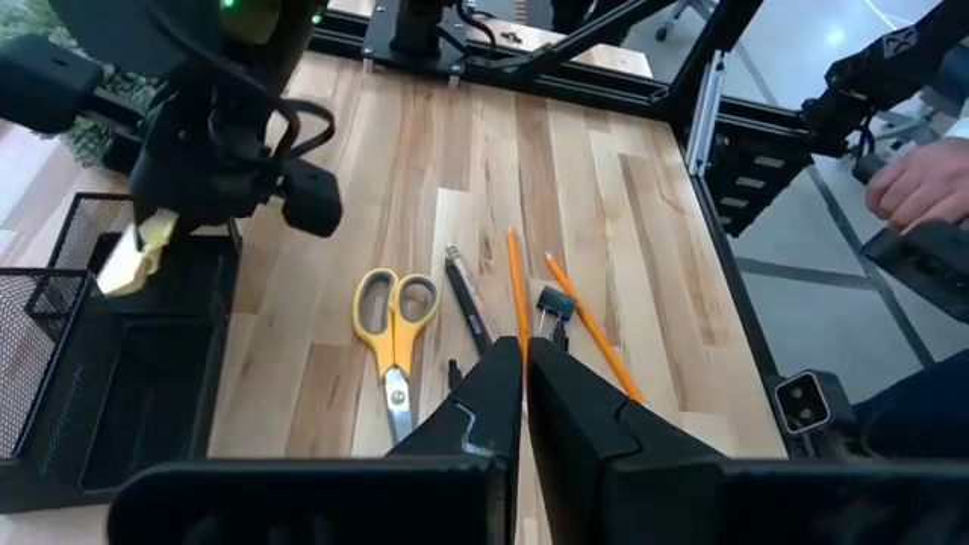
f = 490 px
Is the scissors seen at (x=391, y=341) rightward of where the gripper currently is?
no
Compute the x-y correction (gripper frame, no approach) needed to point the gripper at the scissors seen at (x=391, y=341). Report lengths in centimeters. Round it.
The alignment correction needed for the scissors seen at (x=391, y=341) in the end effector's frame is 9 centimeters to the left and 13 centimeters down.
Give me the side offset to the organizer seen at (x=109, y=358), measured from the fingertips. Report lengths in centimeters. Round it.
The left-right offset of the organizer seen at (x=109, y=358) with respect to the end effector is 25 centimeters to the left.
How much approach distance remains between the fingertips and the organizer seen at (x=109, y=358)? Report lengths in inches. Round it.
Looking down the gripper's axis, the fingertips are behind the organizer seen at (x=109, y=358) by 7 inches.
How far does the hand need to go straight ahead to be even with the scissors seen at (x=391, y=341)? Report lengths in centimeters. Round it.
The axial distance from the jaws to the scissors seen at (x=391, y=341) is 25 centimeters.
